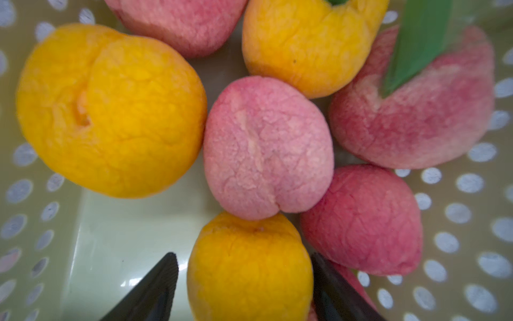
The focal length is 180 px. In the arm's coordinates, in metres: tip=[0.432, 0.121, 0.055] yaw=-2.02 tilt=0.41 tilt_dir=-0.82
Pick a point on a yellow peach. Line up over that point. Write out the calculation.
Yellow peach: at (250, 278)
Going straight down, the gripper lands at: (246, 263)
Error right in the picture ≈ -0.002 m
Error up in the picture ≈ 0.011 m, after correcting for the viewing angle (in raw pixels, the point is below the landing spot)
Picture right, in the arm's axes = (cos(yaw), sin(yaw)) = (cos(-2.02), sin(-2.02)) = (-0.434, -0.901)
Picture up, in the arm's axes = (-sin(yaw), cos(yaw)) = (0.901, -0.434)
Move = error right * picture right + error up * picture up = -0.002 * (-0.434, -0.901) + 0.011 * (0.901, -0.434) = (0.011, -0.003) m
New position = tip + move = (0.432, 0.121) + (0.011, -0.003) = (0.443, 0.118) m
Distance to move = sqrt(0.011^2 + (-0.003)^2) = 0.011 m
Lined up already (within 0.02 m)? 0.011 < 0.02, so yes
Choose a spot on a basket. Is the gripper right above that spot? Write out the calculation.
Basket: at (33, 222)
Going straight down, the gripper lands at: (246, 263)
Error right in the picture ≈ -0.101 m
Error up in the picture ≈ 0.022 m
Picture right, in the arm's axes = (cos(yaw), sin(yaw)) = (cos(-2.02), sin(-2.02)) = (-0.434, -0.901)
Picture up, in the arm's axes = (-sin(yaw), cos(yaw)) = (0.901, -0.434)
Move = error right * picture right + error up * picture up = -0.101 * (-0.434, -0.901) + 0.022 * (0.901, -0.434) = (0.064, 0.081) m
New position = tip + move = (0.432, 0.121) + (0.064, 0.081) = (0.496, 0.202) m
Distance to move = sqrt(0.064^2 + 0.081^2) = 0.103 m
Lined up (within 0.02 m)? 0.103 >= 0.02, so no
